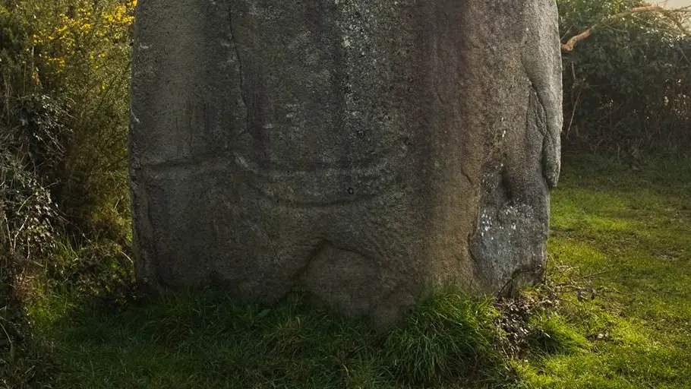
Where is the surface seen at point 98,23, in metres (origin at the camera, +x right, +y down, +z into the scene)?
(-1.74, -1.20, 6.11)

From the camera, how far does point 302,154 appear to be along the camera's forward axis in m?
4.21

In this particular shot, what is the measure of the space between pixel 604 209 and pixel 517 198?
3.42 metres

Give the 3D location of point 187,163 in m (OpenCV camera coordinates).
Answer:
(-0.84, -0.16, 4.57)

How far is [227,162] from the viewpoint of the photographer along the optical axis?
176 inches

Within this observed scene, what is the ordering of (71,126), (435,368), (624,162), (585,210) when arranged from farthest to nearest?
(624,162) → (585,210) → (71,126) → (435,368)

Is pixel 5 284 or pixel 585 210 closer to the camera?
pixel 5 284

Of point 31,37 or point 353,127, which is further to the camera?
point 31,37

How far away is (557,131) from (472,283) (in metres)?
1.10

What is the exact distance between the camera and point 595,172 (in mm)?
9156

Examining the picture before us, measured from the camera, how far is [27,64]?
5.58 meters

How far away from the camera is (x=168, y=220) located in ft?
15.3

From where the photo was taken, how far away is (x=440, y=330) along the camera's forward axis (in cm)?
411

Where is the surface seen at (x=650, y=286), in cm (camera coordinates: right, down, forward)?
(201, 61, 570)

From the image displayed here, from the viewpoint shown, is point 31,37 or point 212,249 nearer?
point 212,249

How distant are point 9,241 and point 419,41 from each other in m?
2.39

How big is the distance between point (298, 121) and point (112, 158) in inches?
85.8

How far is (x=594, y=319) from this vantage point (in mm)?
4914

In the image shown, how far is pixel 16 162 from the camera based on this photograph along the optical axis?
5.07 metres

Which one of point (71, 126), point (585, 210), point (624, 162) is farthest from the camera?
point (624, 162)

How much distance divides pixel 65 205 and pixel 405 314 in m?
2.64

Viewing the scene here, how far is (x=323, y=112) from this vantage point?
415 centimetres

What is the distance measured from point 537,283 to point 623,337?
583 millimetres
